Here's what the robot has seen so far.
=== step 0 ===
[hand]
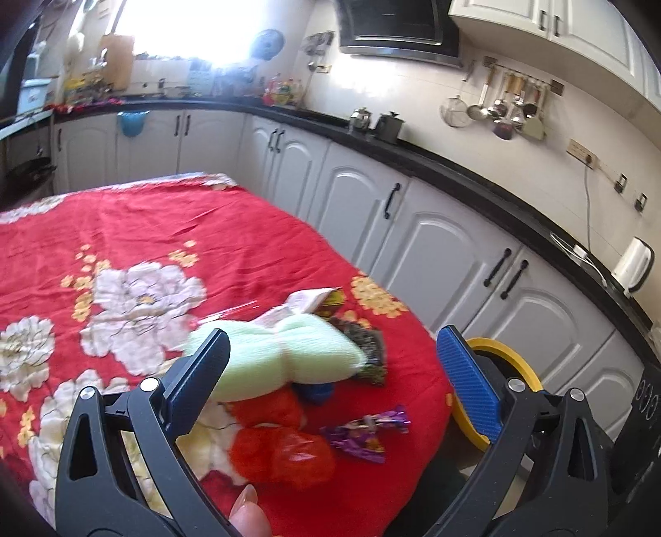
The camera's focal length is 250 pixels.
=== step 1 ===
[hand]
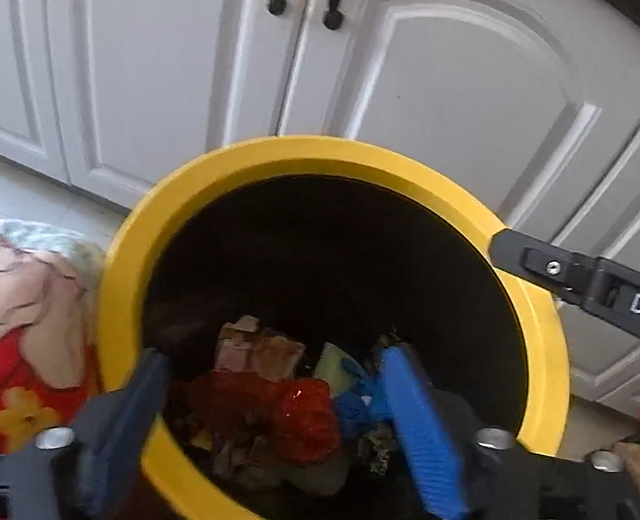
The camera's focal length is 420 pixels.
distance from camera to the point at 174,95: 511 mm.
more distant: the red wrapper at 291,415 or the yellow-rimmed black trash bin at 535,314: The red wrapper.
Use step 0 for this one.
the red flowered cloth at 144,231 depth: 333 mm.
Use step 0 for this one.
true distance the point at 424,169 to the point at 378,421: 683 mm.
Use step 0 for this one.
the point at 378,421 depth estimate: 190 mm.
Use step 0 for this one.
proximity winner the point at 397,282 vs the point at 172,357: The point at 172,357.
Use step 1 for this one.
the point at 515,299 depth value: 264 mm.
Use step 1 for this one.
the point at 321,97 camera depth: 463 mm.
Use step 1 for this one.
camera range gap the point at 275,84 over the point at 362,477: 140 mm.
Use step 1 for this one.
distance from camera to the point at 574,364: 675 mm.
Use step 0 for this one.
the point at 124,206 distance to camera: 363 mm.
